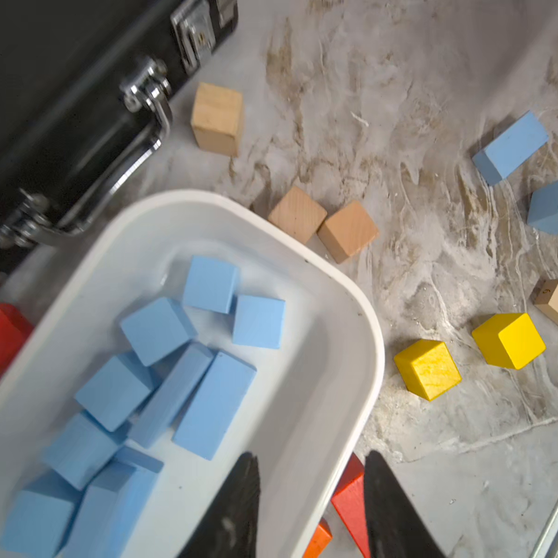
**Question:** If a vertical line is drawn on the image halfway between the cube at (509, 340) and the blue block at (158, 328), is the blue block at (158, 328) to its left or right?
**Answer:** left

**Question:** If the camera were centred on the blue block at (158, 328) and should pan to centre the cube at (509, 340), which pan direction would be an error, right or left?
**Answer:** left

